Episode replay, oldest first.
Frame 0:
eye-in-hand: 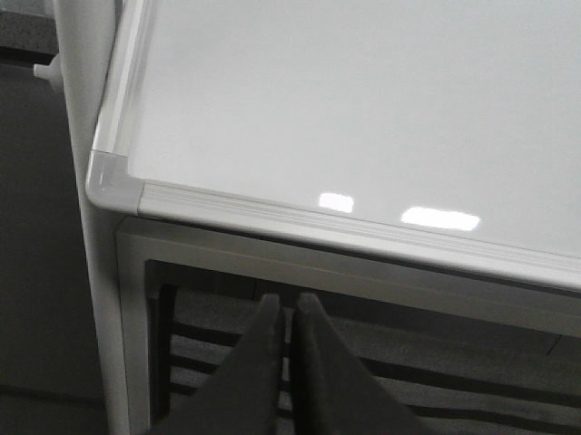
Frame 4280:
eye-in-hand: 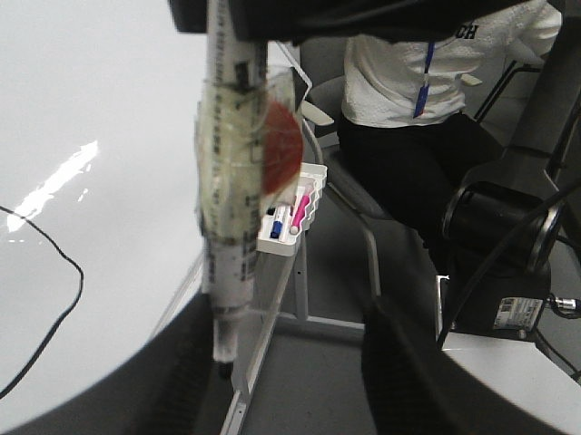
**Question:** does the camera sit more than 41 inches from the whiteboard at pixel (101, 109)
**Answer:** no

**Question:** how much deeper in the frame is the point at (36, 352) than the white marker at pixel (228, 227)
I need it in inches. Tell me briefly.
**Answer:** I'd say 7.8 inches.

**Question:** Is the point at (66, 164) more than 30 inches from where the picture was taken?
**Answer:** no

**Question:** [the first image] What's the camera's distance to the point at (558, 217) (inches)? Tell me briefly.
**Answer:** The depth is 9.4 inches.

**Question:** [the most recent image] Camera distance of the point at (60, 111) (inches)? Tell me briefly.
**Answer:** Roughly 16.0 inches.

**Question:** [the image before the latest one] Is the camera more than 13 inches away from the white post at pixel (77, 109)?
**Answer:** no

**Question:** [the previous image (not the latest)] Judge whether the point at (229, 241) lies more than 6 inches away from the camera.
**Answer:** yes

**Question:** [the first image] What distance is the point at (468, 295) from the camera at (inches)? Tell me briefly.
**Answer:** Estimated at 10.2 inches.

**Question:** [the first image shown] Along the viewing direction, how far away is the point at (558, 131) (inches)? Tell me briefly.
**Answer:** It's about 9.4 inches away.

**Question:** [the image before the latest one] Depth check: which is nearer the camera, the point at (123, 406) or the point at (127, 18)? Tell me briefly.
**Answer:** The point at (127, 18), by the look of it.

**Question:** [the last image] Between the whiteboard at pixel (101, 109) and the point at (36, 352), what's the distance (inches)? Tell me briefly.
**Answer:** Somewhere around 9.3 inches.

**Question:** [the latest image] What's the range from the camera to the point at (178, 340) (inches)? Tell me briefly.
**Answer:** Close to 3.4 inches.

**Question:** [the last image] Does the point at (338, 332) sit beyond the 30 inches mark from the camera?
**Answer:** yes

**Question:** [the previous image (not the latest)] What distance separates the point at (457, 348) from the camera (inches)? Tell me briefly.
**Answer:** Approximately 13.0 inches.

